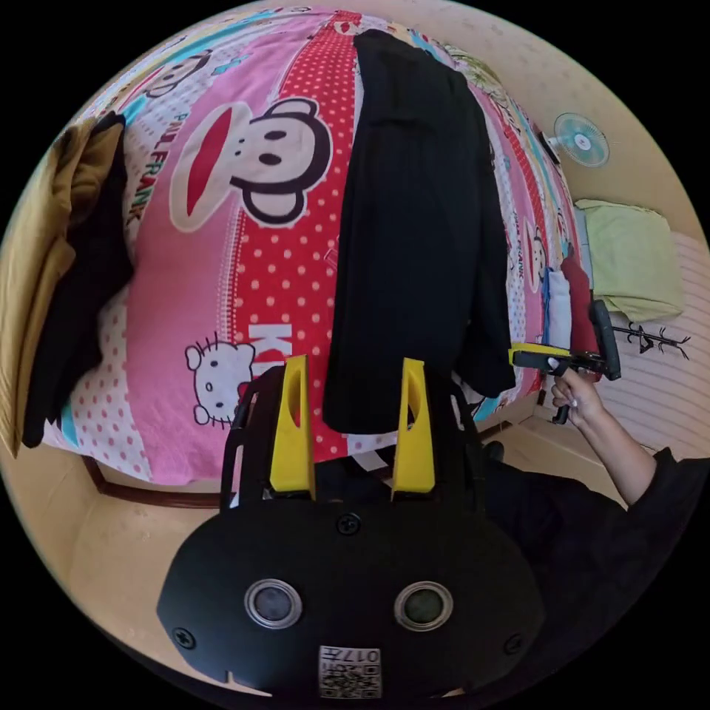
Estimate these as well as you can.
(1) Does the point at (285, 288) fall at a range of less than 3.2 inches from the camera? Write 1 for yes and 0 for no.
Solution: 0
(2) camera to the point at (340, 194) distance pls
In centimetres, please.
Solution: approximately 19.6 centimetres
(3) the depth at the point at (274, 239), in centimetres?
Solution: approximately 18.1 centimetres
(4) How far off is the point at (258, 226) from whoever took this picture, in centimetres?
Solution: approximately 17.3 centimetres
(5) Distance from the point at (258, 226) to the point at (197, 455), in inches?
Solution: approximately 9.8 inches
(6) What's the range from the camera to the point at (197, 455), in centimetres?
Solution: approximately 17.3 centimetres
